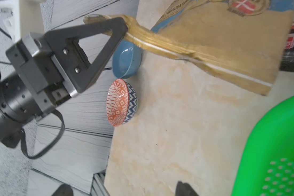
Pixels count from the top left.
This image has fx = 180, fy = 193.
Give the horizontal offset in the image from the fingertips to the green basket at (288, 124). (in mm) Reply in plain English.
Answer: Roughly 130 mm to the right for the green basket at (288, 124).
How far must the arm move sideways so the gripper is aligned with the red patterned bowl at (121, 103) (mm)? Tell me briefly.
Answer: Best guess: 12 mm to the left.
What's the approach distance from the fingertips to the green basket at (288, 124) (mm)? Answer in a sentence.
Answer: I'd say 53 mm.
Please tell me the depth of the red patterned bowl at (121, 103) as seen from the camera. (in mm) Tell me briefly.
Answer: Maybe 472 mm.
